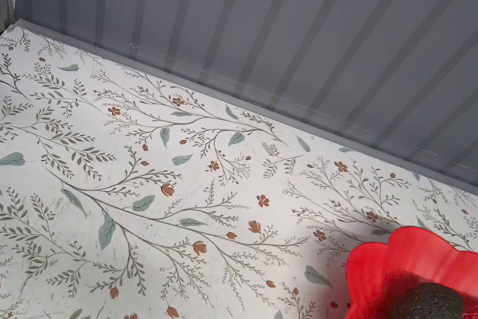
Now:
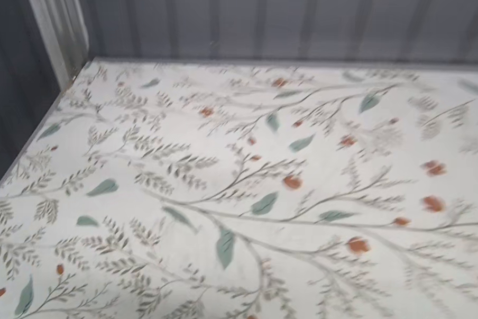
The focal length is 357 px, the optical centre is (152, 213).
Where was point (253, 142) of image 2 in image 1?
[145, 148]
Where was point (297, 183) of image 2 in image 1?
[170, 191]
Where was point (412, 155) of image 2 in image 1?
[252, 188]
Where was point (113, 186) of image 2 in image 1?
[20, 160]
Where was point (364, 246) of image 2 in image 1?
[203, 249]
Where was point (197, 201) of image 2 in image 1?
[91, 190]
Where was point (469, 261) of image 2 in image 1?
[263, 270]
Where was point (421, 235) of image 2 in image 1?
[241, 247]
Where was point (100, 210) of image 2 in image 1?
[5, 179]
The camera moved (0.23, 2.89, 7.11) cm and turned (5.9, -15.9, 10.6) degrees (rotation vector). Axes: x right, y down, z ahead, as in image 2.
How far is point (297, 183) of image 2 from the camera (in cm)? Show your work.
Match in image 1: (170, 191)
Lens distortion: small
Corrected for the turn = (170, 191) rotated by (-5.9, 15.9, -10.6) degrees = (272, 215)
Shift in y = 215 - 183 = 32 px
Pixels from centre = 215 - 213 = 2 px
Depth = (focal length * move down - pixels from centre * move ahead) / shift = (357 * 2.89 - 2 * 7.11) / 32 = (1031.73 - 14.22) / 32 = 1017.51 / 32 = 31.8 cm
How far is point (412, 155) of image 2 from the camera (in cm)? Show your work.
Match in image 1: (252, 188)
Lens distortion: small
Corrected for the turn = (252, 188) rotated by (-5.9, 15.9, -10.6) degrees = (366, 194)
Shift in x = 366 - 412 = -46 px
Pixels from centre = 366 - 152 = 214 px
Depth = (focal length * move right - pixels from centre * move ahead) / shift = (357 * 0.23 - 214 * 7.11) / (-46) = (82.11 - 1521.54) / (-46) = -1439.43 / (-46) = 31.3 cm
